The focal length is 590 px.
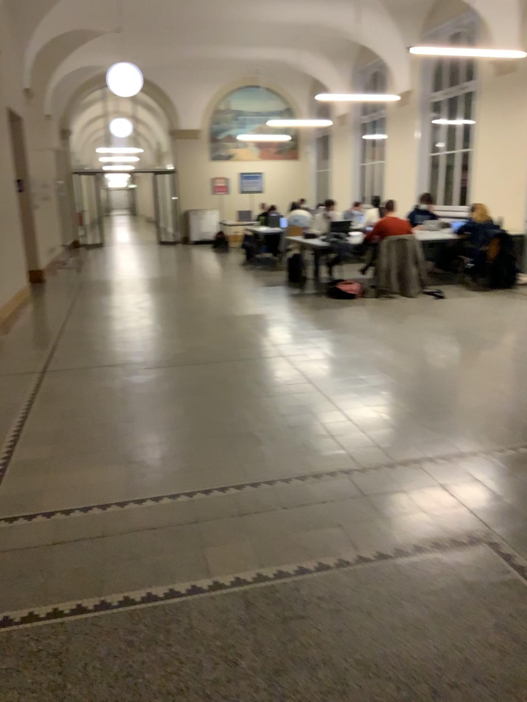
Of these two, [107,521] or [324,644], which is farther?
[107,521]

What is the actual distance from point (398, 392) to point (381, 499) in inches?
61.2

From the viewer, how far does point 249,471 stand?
10.1 ft

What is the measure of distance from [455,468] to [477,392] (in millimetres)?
1290

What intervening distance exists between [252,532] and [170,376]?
230cm

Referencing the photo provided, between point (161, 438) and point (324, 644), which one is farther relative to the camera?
point (161, 438)

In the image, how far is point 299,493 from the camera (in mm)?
2838

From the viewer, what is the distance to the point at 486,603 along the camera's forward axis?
206 centimetres

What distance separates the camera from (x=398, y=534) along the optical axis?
2.48 metres

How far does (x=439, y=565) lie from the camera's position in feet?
7.48

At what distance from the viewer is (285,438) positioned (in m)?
3.47

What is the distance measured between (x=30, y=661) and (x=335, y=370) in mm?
3280

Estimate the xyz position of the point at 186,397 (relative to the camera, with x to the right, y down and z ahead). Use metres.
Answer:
(-0.53, 0.38, 4.15)

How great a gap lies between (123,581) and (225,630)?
0.47 metres

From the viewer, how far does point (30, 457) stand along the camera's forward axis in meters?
3.26

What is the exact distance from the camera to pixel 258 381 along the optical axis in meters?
4.51

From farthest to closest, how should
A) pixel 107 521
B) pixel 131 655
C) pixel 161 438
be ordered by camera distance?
1. pixel 161 438
2. pixel 107 521
3. pixel 131 655

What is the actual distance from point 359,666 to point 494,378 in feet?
10.3

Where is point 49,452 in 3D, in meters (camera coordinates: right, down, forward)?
(-1.20, 0.62, 3.32)

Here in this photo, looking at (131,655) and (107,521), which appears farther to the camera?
(107,521)

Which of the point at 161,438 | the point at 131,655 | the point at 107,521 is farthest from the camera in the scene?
the point at 161,438

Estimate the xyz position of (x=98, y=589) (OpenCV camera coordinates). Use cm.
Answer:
(-60, 90, 215)

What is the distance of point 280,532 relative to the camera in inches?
98.7
